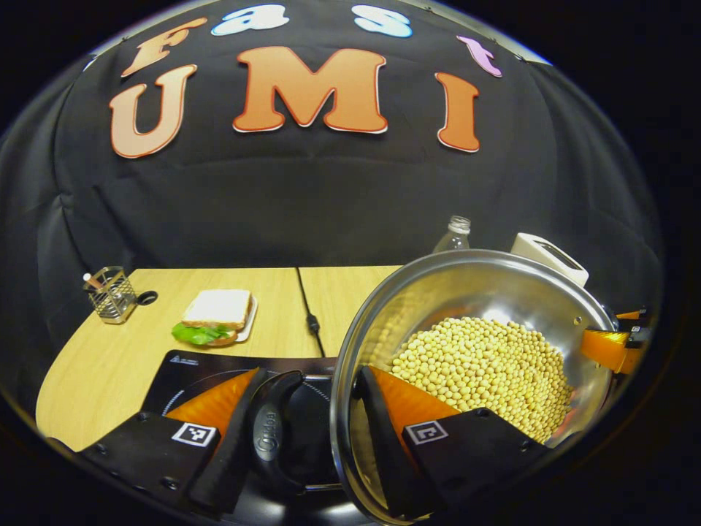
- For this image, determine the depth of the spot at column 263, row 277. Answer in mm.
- 517 mm
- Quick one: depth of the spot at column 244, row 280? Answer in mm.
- 496 mm
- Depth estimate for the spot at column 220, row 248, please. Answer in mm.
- 579 mm
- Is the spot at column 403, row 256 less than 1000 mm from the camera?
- yes
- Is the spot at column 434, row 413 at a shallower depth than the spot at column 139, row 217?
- yes
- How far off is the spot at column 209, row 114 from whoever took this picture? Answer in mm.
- 361 mm
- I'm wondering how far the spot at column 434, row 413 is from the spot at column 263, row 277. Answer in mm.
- 505 mm
